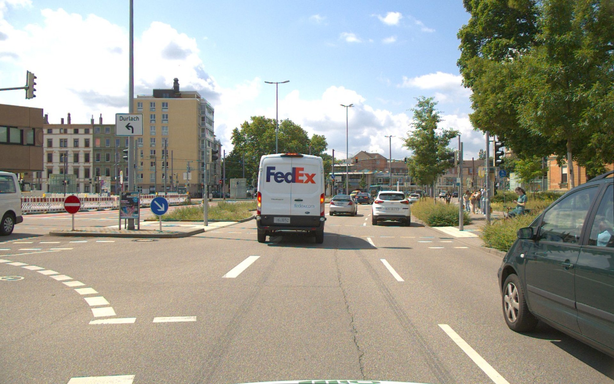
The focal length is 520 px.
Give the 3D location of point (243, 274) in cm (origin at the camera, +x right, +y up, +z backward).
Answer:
(-127, -150, -950)

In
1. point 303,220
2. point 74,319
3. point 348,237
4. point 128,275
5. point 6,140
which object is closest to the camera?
point 74,319

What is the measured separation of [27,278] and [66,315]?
3107 millimetres

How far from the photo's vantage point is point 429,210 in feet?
86.1

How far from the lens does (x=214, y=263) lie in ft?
35.6

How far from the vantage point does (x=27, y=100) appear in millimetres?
22648

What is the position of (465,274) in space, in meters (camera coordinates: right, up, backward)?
(2.95, -1.57, -9.91)

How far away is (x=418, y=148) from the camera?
29.4 meters

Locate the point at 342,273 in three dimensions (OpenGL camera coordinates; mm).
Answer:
(581, -1538, -9903)

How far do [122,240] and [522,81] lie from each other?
38.4 feet

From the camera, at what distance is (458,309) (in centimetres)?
701

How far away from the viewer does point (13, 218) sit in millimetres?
16665

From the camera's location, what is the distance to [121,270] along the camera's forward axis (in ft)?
31.6

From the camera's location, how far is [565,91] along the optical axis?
10870 millimetres

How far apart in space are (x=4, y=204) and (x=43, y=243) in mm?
2886

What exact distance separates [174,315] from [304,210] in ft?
27.0

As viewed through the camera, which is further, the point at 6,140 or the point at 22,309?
the point at 6,140

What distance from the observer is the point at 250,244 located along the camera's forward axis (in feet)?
48.9

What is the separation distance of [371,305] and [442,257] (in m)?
5.91

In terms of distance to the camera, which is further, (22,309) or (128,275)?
(128,275)

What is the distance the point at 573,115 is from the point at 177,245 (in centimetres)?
1023

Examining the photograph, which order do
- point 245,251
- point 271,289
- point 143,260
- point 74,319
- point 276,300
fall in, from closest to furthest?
point 74,319 < point 276,300 < point 271,289 < point 143,260 < point 245,251

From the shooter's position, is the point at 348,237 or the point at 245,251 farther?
the point at 348,237
